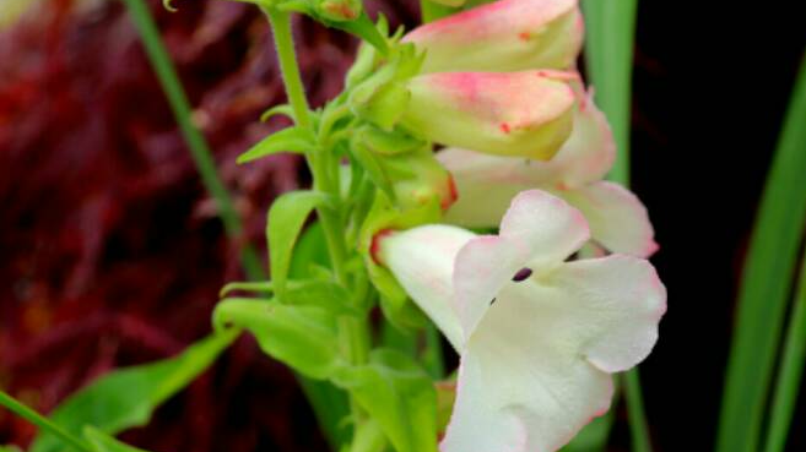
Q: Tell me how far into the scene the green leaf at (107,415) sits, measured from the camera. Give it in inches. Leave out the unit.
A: 13.7
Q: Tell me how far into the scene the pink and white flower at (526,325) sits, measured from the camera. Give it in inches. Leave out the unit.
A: 10.3
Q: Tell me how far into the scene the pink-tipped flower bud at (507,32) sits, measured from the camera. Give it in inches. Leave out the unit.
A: 10.7
